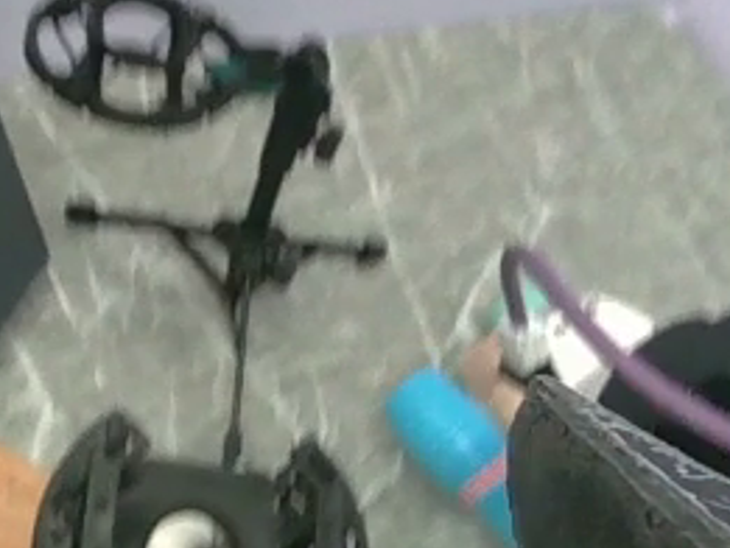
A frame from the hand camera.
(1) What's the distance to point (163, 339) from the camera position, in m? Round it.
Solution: 0.68 m.
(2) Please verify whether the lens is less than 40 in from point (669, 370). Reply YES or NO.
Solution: YES.
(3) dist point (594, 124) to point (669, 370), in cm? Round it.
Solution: 54 cm.
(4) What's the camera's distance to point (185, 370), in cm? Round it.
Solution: 67 cm.
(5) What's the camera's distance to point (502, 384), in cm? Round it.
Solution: 68 cm.
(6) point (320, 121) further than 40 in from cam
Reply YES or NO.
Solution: NO.
